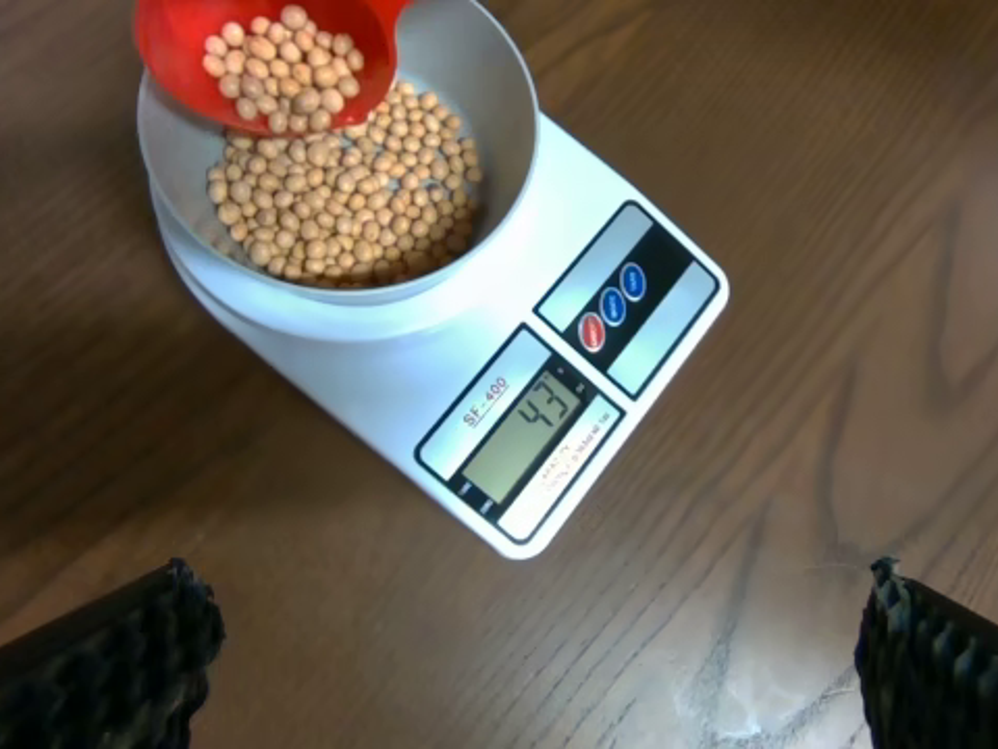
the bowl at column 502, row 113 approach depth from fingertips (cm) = 18.6
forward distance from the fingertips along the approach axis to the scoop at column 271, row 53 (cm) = 15.0
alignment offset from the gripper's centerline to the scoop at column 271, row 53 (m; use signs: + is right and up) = -0.081, 0.070
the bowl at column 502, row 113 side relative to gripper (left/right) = left
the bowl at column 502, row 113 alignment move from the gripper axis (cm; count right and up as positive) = -1.5, 5.0
